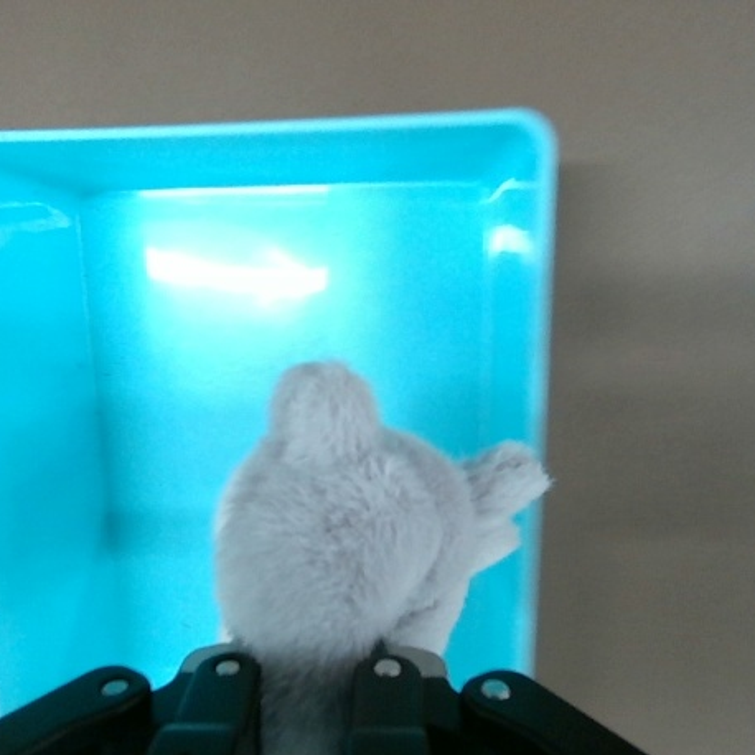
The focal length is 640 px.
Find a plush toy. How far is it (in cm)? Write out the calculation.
Pixel: (355, 534)
Edge pixels: (262, 740), (411, 437)
Apparent size = sqrt((411 - 262)^2 + (740 - 437)^2) = 338 px
True size: about 7.2 cm
Distance from the camera = focal length * true size / apparent size = 640 * 7.2 / 338 = 13.6 cm
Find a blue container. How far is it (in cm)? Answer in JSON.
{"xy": [132, 281], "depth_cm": 34.8}
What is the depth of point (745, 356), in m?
0.33
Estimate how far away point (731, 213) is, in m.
0.31
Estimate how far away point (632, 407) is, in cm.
33.7
